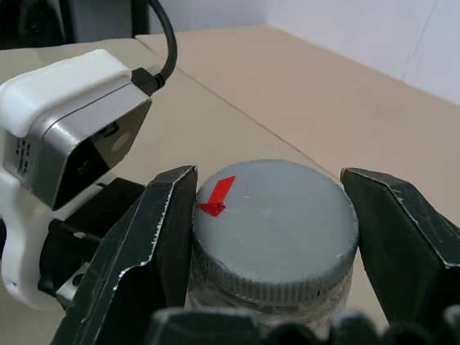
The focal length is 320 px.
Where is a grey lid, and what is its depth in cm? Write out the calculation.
Location: (269, 226)
Endpoints: (193, 232), (357, 232)
Span in pixels = 357 - 193 = 164 px
Actual span ≈ 4.2 cm
Distance from the camera = focal length * actual span / span in pixels = 320 * 4.2 / 164 = 8.2 cm
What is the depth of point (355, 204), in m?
0.096
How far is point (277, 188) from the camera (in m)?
0.094
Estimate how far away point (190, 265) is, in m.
0.085
